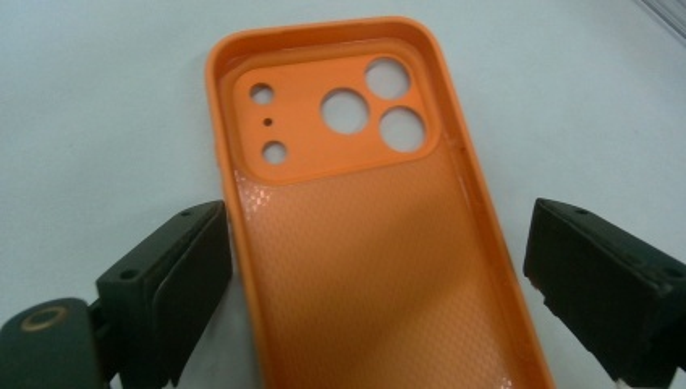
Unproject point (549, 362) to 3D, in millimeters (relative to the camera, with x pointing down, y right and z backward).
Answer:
(52, 64, -109)

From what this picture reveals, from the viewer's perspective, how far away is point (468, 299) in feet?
0.355

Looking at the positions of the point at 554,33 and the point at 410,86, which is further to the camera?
the point at 554,33

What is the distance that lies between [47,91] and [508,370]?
16.3cm

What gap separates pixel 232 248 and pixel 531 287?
0.092 m

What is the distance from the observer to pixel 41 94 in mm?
106

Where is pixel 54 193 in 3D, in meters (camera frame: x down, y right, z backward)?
(0.000, -0.082, -0.099)

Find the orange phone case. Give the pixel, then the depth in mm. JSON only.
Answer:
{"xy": [379, 235], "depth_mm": 110}

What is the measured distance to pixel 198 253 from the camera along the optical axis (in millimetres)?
72

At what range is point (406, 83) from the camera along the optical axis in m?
0.129

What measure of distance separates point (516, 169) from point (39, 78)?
0.523 ft

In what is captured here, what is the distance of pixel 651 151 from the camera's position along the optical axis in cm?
13.9

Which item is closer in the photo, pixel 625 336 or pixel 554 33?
pixel 625 336

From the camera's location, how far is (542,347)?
110 mm

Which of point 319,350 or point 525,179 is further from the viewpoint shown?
point 525,179

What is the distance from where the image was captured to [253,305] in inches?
3.75

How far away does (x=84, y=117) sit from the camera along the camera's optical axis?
10.6cm

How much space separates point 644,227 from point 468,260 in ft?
0.243
